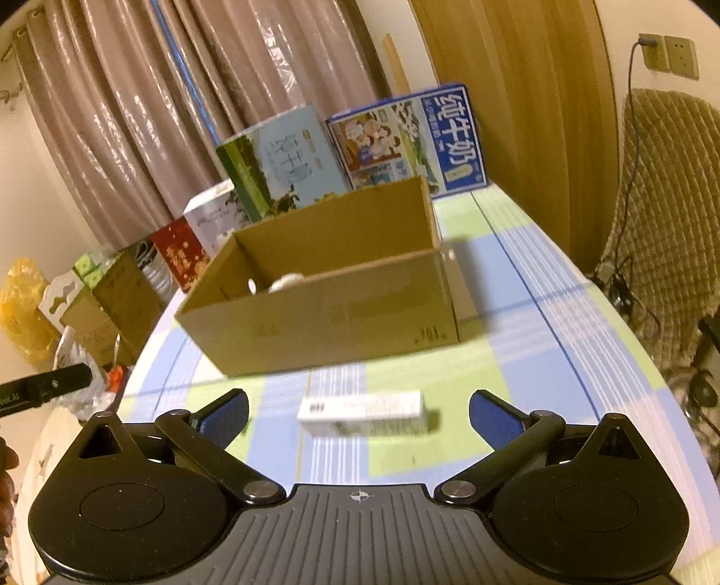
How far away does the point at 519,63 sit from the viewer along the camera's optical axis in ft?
1.77

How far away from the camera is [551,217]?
31.03 inches

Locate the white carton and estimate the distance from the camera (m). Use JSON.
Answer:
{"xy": [362, 412], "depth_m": 0.305}

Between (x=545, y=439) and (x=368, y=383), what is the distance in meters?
0.32

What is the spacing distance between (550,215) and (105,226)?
7.197 feet

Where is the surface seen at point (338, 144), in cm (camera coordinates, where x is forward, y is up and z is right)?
(59.9, 32.6, -4.1)

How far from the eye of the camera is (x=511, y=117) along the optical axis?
24.59 inches

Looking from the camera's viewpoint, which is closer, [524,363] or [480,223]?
[524,363]

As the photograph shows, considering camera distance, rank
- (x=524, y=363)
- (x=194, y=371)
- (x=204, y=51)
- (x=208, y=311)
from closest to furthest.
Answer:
(x=524, y=363) → (x=208, y=311) → (x=194, y=371) → (x=204, y=51)

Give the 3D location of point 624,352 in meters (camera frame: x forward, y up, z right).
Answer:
(0.274, -0.044, 0.281)

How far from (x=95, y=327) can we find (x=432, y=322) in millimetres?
1299

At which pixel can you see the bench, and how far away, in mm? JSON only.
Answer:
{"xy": [531, 333], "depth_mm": 345}

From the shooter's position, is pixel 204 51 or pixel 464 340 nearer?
pixel 464 340

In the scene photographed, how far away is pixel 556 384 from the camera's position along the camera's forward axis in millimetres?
288

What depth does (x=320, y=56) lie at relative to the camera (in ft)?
3.80

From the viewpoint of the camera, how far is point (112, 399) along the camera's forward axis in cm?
91.2

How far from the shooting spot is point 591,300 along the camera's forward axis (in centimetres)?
34.1

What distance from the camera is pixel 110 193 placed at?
143.5cm

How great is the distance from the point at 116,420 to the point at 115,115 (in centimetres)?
187.0
